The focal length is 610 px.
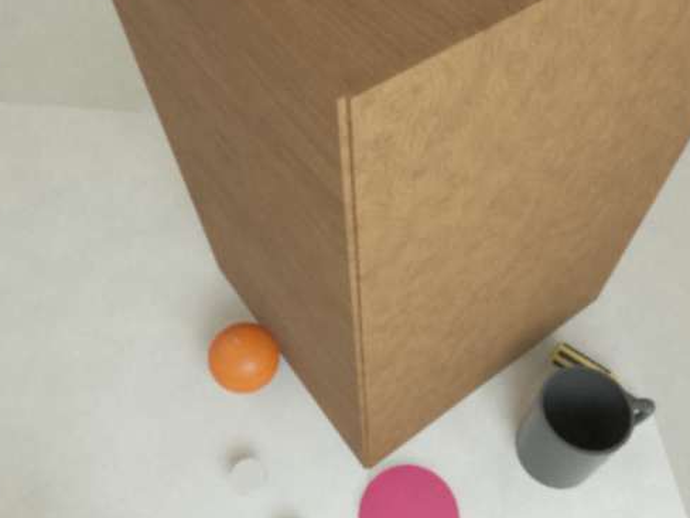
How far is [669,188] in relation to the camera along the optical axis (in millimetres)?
1802

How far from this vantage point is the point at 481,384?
0.602 meters

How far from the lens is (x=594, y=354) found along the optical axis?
622 mm

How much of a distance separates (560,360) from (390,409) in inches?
8.56

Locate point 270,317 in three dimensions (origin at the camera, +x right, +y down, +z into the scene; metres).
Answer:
(-0.068, 0.054, 0.567)

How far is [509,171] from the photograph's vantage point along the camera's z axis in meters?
0.312

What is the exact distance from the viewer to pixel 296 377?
0.624 m

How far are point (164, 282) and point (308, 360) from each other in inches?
10.22

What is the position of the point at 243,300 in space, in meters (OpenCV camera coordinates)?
(-0.109, 0.045, 0.665)

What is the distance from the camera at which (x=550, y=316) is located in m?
0.581

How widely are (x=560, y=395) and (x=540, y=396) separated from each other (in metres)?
0.073

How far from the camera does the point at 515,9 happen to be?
0.226 m

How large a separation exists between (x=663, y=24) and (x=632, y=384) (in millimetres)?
405

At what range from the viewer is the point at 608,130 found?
1.158ft

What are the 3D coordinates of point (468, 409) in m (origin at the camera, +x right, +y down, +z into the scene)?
(0.121, 0.148, 0.595)

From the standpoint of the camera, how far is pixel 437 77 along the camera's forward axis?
8.76 inches
